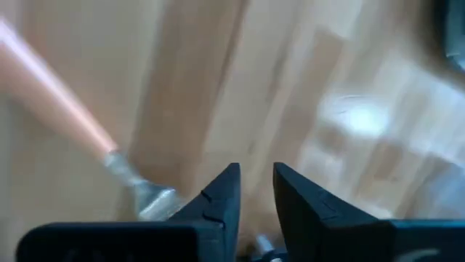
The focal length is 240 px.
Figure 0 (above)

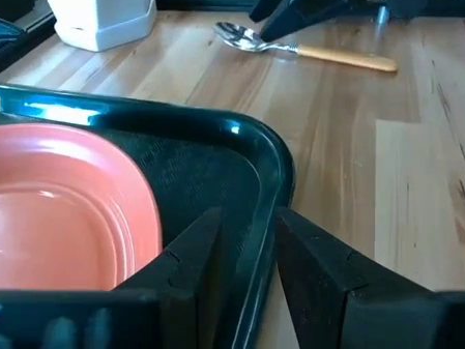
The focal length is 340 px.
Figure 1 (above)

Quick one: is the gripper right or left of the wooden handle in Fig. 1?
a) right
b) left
b) left
